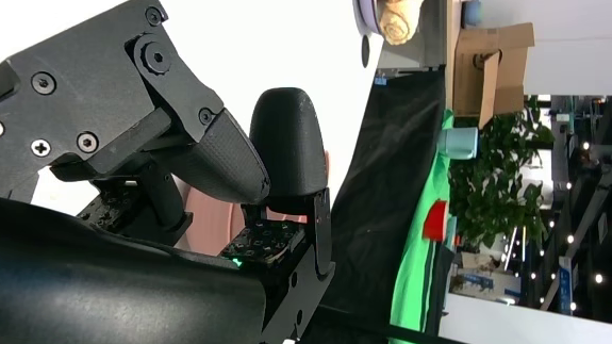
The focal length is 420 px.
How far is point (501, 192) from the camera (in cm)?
286.2
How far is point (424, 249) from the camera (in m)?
0.949
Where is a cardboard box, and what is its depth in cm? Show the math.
Pixel: (490, 54)
Edge pixels: (490, 117), (495, 28)
Apparent span = sqrt((495 - 490)^2 + (117 - 28)^2) = 89 px
Real span: about 34.0 cm
Depth = focal length * real span / apparent span = 420 * 34.0 / 89 = 160.4 cm
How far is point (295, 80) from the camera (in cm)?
50.3
